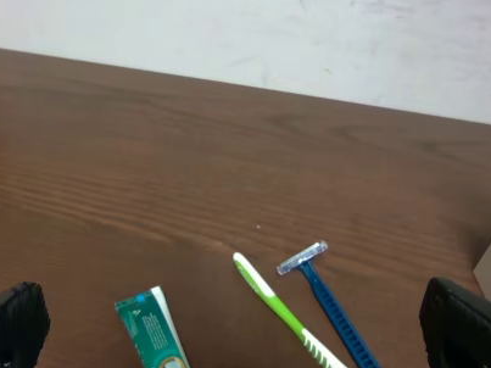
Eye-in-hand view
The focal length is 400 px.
Question: my fingertips and the green toothpaste tube, less than 270 mm apart?
Answer: Yes.

Question: my fingertips and the green toothbrush, less than 400 mm apart?
Answer: Yes.

